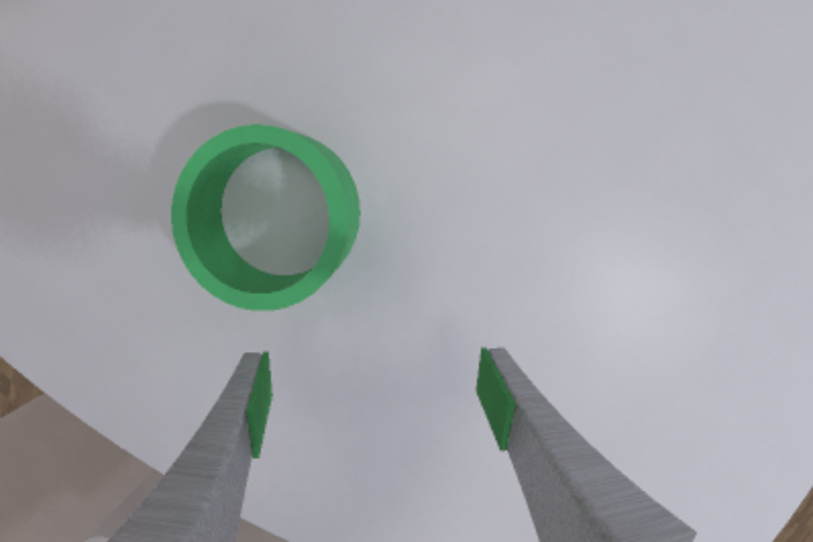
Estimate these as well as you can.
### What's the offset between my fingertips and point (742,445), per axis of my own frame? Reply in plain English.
Head 28.0 centimetres to the right, 13.7 centimetres down and 6.3 centimetres forward.

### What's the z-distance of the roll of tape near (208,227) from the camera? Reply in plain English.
It's about 27.8 centimetres away.

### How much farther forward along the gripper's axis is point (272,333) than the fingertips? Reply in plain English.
Around 13.1 centimetres to go.

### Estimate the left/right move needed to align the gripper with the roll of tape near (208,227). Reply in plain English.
8.7 centimetres to the left.

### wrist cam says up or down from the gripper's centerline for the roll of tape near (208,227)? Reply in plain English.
Move the hand up.

